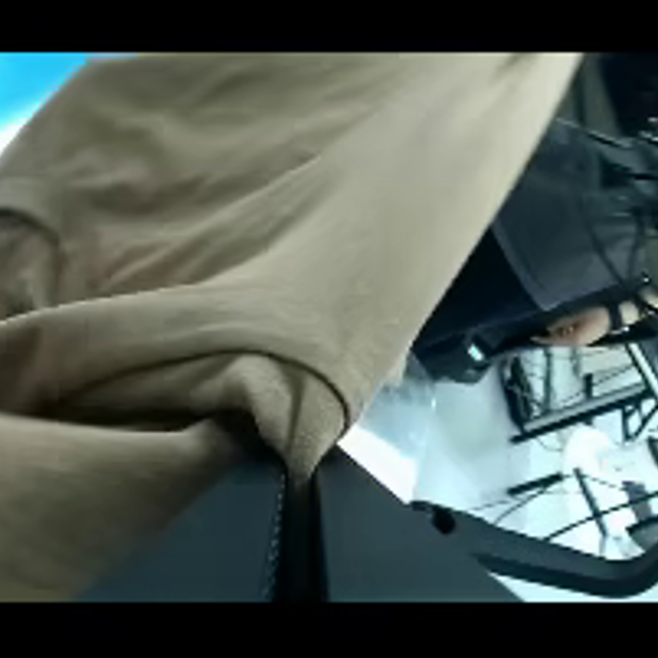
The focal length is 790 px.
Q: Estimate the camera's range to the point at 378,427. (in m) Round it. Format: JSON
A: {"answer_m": 1.1}
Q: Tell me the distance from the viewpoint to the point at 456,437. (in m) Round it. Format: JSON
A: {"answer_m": 3.0}
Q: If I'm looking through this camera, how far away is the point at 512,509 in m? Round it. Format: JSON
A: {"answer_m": 3.1}
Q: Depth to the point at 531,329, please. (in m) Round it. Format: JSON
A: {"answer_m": 2.1}
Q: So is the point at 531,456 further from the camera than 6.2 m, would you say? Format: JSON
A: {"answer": false}
